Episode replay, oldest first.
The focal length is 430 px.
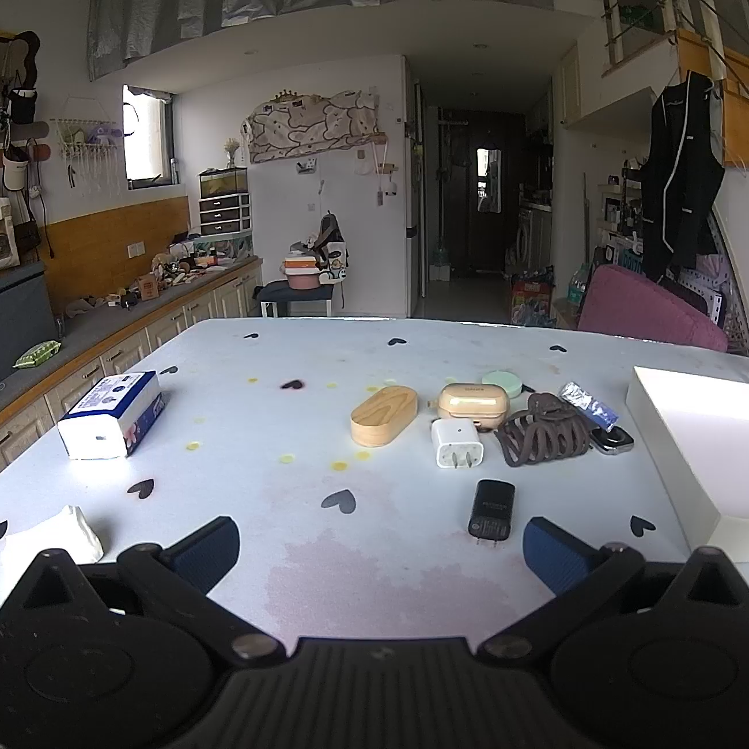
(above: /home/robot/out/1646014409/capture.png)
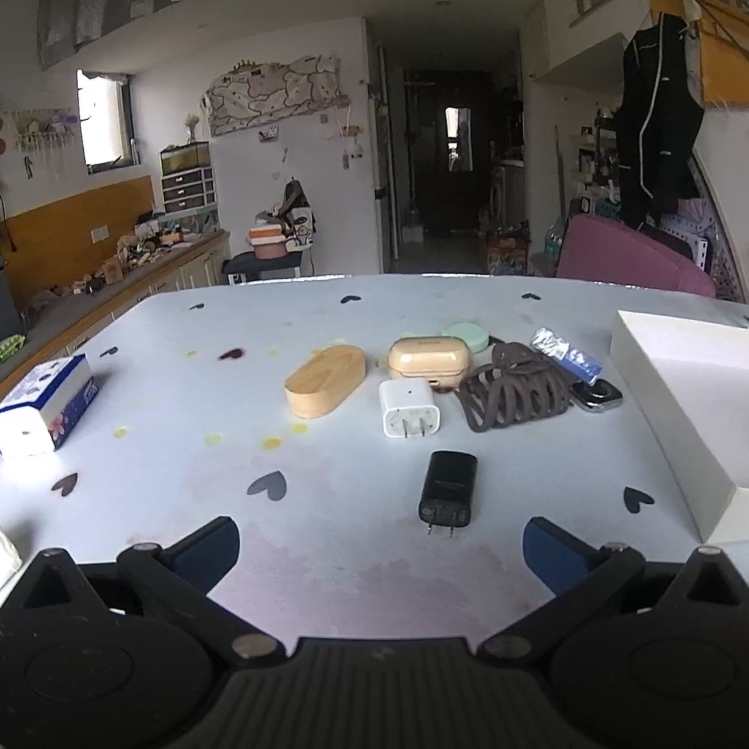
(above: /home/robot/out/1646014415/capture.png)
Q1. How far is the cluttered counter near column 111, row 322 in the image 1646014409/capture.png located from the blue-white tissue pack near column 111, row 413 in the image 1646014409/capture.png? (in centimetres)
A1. 165.2 centimeters

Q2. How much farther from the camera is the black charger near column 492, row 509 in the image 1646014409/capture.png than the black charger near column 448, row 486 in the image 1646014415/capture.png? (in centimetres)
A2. 5.3 centimeters

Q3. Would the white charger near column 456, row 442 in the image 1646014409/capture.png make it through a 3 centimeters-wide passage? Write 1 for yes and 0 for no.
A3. 0

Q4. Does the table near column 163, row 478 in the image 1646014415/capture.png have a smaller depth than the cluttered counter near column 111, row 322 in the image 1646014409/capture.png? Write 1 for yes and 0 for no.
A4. 1

